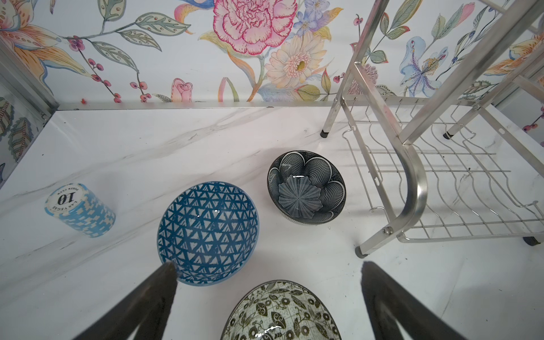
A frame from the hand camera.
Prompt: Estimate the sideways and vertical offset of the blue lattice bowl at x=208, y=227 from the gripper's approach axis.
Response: 85 mm left and 110 mm down

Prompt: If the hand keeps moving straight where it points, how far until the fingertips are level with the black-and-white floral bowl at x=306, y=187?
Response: ~212 mm

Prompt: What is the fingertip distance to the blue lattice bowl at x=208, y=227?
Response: ~203 mm

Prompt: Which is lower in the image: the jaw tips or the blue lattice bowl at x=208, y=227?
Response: the jaw tips

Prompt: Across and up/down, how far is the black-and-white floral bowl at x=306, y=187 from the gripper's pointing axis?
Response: 67 mm right and 89 mm down

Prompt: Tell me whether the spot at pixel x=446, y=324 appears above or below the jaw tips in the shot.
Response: below

